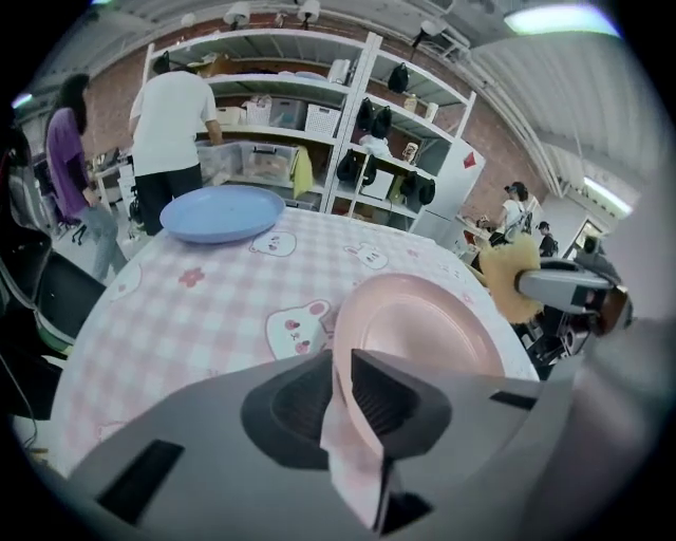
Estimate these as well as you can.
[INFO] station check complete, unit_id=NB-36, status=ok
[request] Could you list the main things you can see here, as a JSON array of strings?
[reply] ["blue plate", "pink plate", "checked tablecloth", "gripper", "yellowish fluffy object", "white shelves", "storage bins", "people", "ceiling lights"]
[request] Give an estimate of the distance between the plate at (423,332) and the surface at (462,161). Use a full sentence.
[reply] The distance of the plate at (423,332) from the surface at (462,161) is about 74.8 inches.
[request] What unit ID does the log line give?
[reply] NB-36
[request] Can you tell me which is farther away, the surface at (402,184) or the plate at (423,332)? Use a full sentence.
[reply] Between the surface at (402,184) and the plate at (423,332), the greater distance from the camera belongs to the surface at (402,184).
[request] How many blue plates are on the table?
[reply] There is one blue plate on the table.
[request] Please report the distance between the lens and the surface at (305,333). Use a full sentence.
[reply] The surface at (305,333) has a depth from the camera of 6.5 inches.
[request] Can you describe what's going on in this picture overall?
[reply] A gripper is working at a table covered with a checked cloth printed with cartoon animals, where dishes are laid out. Behind the table, people stand around a busy room with white shelving full of bins and other items. A second gripper-like device holding something fluffy and yellowish is at the right.
